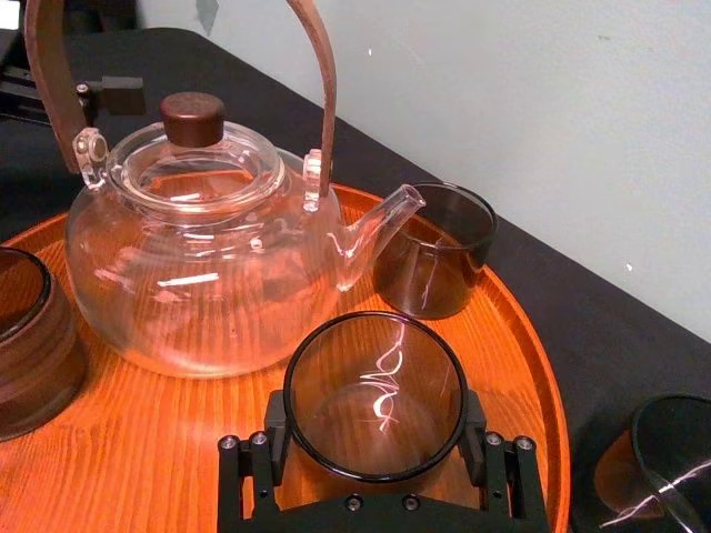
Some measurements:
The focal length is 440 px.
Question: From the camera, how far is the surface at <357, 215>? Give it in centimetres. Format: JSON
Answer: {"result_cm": 34.4}

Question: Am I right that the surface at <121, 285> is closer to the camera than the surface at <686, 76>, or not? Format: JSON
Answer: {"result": true}

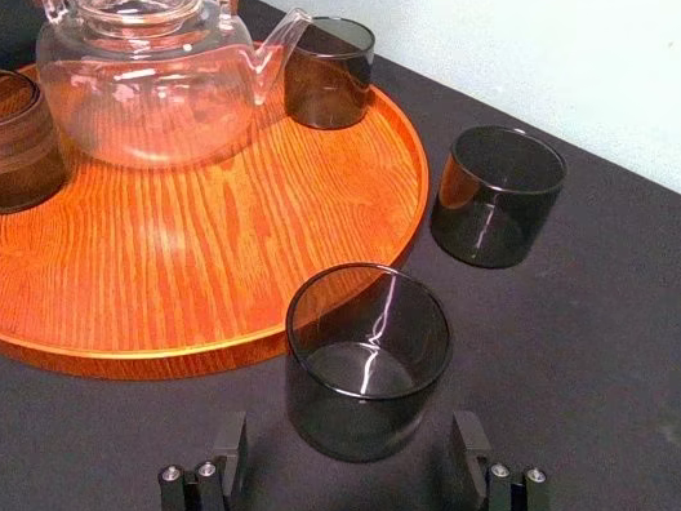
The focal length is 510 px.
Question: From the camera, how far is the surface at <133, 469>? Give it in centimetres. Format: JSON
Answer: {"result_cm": 20.4}

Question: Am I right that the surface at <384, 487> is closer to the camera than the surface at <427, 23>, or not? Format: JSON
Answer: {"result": true}

